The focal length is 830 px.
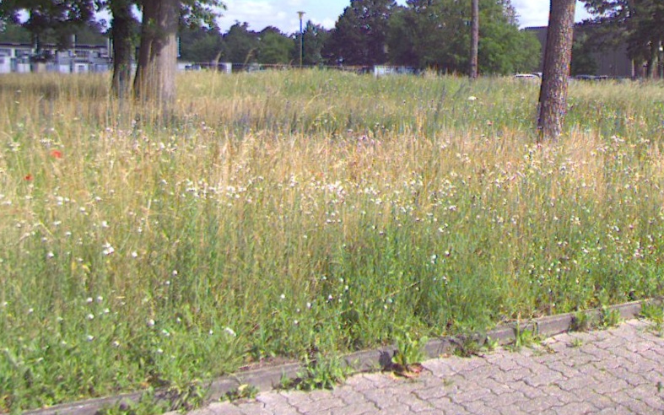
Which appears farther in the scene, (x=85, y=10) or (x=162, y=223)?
(x=85, y=10)

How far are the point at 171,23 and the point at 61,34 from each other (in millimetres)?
8371

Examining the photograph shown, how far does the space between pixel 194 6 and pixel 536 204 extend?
23.4m

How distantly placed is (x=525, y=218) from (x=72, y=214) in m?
2.71

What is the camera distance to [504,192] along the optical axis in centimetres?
576

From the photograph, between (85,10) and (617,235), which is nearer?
(617,235)

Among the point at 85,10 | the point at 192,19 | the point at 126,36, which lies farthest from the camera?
the point at 126,36

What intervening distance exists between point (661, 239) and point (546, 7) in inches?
410

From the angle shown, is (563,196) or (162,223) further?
(563,196)

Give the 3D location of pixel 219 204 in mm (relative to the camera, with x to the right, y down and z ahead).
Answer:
(-605, -22, 4640)

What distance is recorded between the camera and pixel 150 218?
463 centimetres

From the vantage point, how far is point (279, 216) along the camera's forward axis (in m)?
5.14

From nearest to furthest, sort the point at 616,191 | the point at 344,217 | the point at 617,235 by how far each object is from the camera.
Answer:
the point at 344,217, the point at 617,235, the point at 616,191

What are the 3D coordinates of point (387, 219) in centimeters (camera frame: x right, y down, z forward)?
(34, 7, 500)

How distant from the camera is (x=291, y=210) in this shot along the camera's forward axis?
497 centimetres

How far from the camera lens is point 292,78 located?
3238cm

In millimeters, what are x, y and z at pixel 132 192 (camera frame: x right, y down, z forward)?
(-1107, -87, 4809)

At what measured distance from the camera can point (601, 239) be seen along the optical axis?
552cm

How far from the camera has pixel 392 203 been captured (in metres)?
5.29

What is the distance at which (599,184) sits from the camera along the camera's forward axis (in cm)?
630

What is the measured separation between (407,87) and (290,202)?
24.5 m

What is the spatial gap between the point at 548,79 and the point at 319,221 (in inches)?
459

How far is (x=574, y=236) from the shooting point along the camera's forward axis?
5.29m
